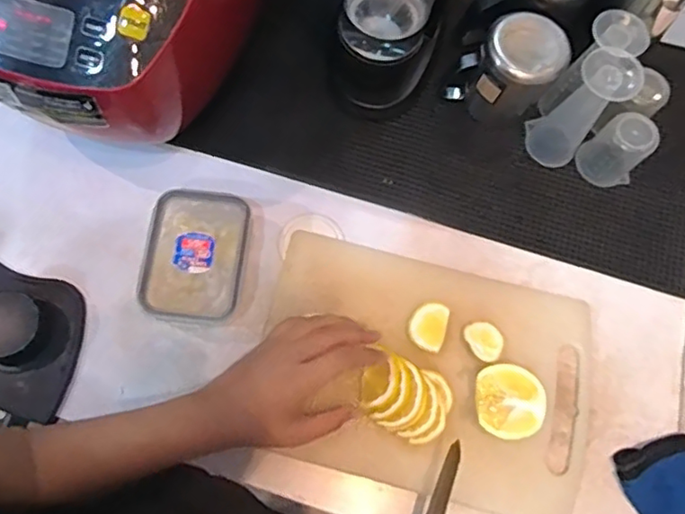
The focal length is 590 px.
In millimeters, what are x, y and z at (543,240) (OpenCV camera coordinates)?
(204, -18, 615)

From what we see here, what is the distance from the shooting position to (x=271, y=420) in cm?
46.7

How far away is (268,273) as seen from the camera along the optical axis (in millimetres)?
579

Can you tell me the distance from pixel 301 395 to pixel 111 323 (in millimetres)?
209

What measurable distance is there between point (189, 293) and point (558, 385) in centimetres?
35.3

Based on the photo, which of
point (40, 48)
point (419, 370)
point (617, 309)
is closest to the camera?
point (40, 48)

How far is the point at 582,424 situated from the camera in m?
0.561

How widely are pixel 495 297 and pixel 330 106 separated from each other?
260mm

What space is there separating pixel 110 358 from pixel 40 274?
0.111 metres

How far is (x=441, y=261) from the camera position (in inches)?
23.70

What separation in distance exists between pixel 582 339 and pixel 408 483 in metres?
0.217

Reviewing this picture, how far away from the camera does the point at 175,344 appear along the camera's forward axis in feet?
1.823

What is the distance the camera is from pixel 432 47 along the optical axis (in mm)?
640

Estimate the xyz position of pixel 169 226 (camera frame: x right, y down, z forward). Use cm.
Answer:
(-16.1, -2.8, 53.8)

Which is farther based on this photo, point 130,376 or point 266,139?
point 266,139

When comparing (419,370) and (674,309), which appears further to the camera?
(674,309)

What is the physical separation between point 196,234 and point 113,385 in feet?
0.526

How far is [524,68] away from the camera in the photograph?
1.907 ft

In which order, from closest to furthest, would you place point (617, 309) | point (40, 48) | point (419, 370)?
point (40, 48) → point (419, 370) → point (617, 309)

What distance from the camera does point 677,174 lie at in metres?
0.635

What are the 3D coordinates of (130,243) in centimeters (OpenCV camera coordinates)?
(-21.1, -1.4, 57.5)

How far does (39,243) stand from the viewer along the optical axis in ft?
1.896

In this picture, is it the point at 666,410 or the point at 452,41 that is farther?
the point at 452,41
